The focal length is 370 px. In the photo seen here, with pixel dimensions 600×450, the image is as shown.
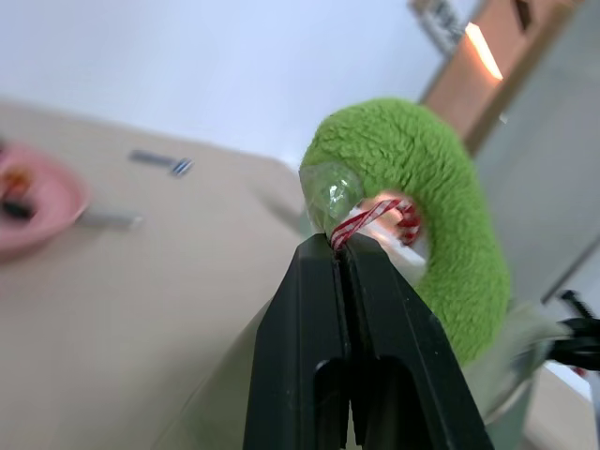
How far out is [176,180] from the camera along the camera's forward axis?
0.56 metres

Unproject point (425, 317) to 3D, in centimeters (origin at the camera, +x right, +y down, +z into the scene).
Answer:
(2.2, 1.6, 6.5)

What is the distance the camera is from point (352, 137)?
0.10 metres

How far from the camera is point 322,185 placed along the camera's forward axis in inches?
3.84

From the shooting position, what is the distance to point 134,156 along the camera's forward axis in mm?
565

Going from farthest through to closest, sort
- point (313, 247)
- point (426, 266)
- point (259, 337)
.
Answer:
point (426, 266), point (313, 247), point (259, 337)

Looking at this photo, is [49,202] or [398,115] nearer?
[398,115]

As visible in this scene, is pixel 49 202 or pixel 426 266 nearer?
pixel 426 266

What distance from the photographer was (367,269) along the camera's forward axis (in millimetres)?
78

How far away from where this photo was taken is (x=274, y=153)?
897 mm

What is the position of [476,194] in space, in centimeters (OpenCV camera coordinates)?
(5.2, -0.9, 10.9)

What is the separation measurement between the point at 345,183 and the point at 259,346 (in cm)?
5.0

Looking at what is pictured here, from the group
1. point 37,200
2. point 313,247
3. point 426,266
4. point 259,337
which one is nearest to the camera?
point 259,337

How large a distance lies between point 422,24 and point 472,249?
1.08 metres

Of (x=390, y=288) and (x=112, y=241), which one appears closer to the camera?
(x=390, y=288)

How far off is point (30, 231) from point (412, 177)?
300mm

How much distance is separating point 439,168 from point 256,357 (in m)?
0.07

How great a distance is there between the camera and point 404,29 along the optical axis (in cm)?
95.3

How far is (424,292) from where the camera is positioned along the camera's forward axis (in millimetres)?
112

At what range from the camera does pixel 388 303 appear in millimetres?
66

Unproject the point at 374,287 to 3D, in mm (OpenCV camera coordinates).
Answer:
(14, 12, 70)

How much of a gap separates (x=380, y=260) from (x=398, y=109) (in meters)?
0.04

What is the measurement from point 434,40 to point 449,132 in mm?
1152
